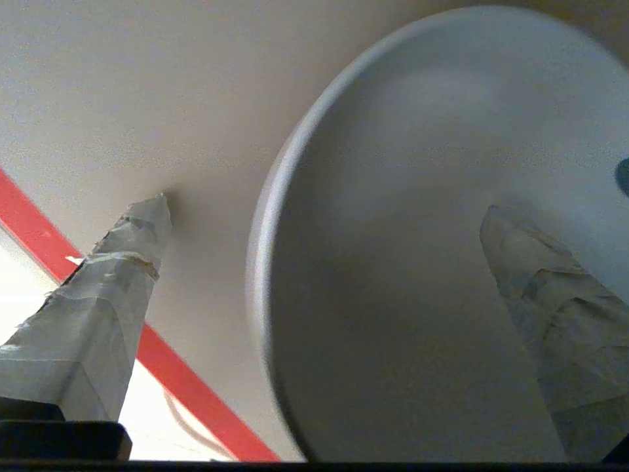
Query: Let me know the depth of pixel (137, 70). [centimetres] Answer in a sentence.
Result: From the viewpoint of this photo, pixel (137, 70) is 12 centimetres away.
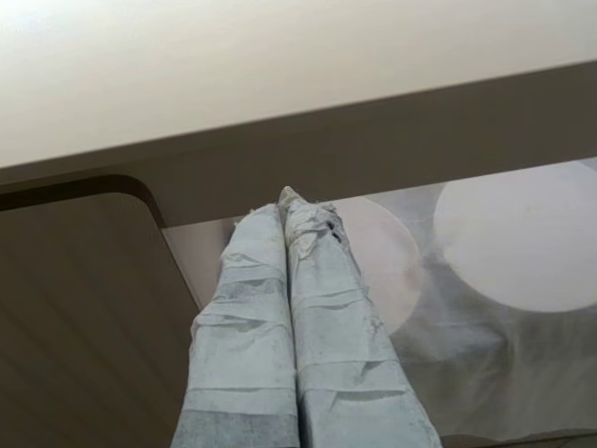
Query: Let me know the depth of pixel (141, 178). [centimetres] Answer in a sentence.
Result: From the viewpoint of this photo, pixel (141, 178) is 38 centimetres away.
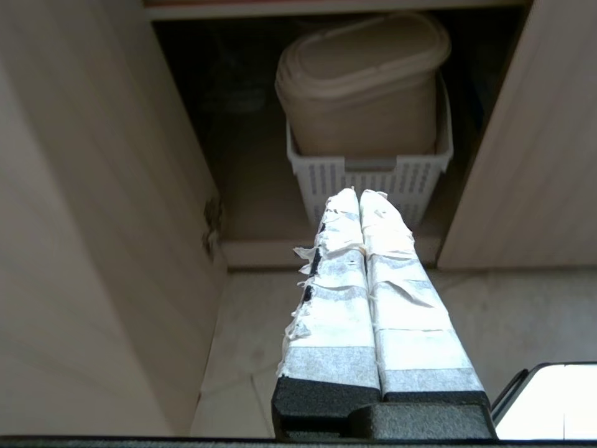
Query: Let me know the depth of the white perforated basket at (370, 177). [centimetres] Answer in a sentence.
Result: From the viewpoint of this photo, the white perforated basket at (370, 177) is 65 centimetres away.
